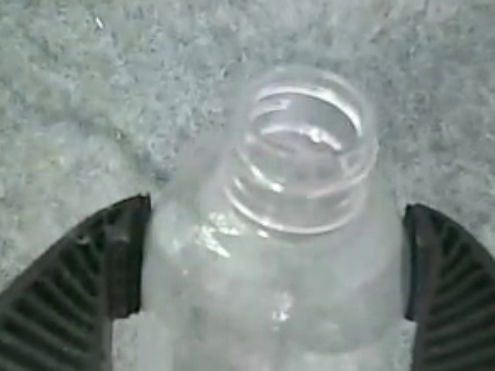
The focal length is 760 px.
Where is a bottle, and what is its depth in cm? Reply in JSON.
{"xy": [272, 270], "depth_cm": 12.7}
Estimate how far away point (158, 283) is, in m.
0.12
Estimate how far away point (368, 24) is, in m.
0.21
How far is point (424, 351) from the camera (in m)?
0.10
